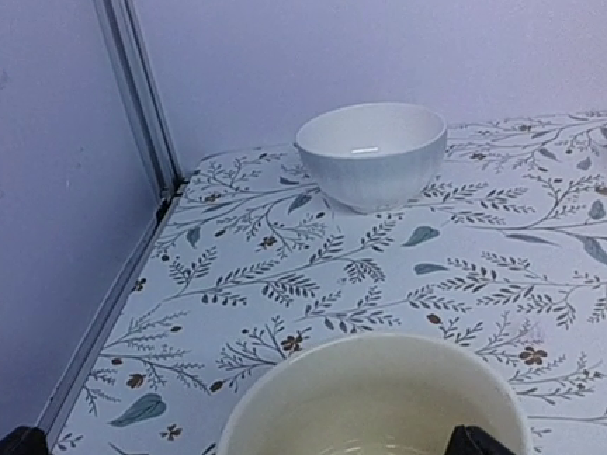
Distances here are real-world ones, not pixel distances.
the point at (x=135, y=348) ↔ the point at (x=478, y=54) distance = 44 cm
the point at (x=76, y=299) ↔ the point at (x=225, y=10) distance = 32 cm
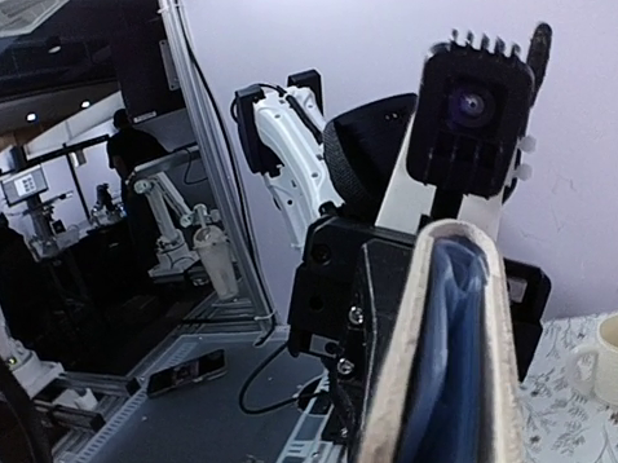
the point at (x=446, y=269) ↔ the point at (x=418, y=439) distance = 4 cm
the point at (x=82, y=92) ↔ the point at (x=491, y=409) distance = 557 cm
